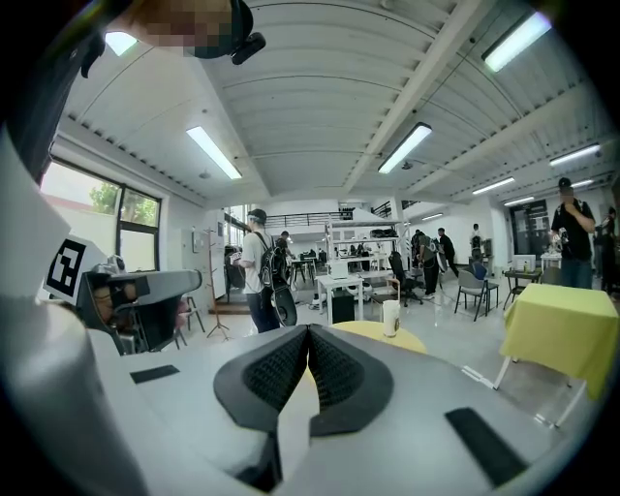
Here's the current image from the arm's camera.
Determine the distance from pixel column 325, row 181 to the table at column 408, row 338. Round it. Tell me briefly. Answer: ~3.4 meters
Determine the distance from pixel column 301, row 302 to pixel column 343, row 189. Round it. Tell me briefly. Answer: ~3.1 meters
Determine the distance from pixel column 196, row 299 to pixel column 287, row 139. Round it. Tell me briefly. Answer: ~3.2 meters
